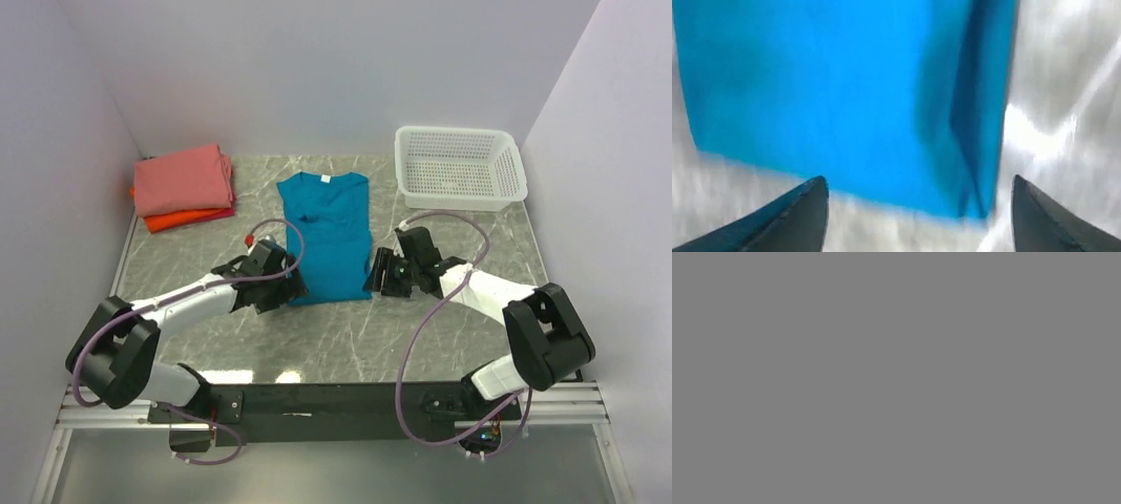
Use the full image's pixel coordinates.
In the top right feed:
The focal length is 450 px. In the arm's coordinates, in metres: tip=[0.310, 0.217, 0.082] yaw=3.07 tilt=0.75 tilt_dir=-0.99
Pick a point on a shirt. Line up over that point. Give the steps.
Shirt: pixel (834, 22)
Spot straight below the gripper: (992, 137)
Error right in the image ≈ -0.083 m
Error up in the image ≈ 0.049 m
Image right, in the arm's axes = (cos(yaw), sin(yaw)) = (cos(3.07), sin(3.07)) = (-0.997, 0.072)
Image up, in the arm's axes = (-sin(yaw), cos(yaw)) = (-0.072, -0.997)
Move = error right * image right + error up * image up = -0.083 * (-0.997, 0.072) + 0.049 * (-0.072, -0.997) = (0.079, -0.055) m
New position = tip + move = (0.310, 0.217) + (0.079, -0.055) = (0.389, 0.162) m
Length of the move = sqrt(0.079^2 + (-0.055)^2) = 0.096 m
Lined up already (within 0.02 m)? 0.096 >= 0.02, so no
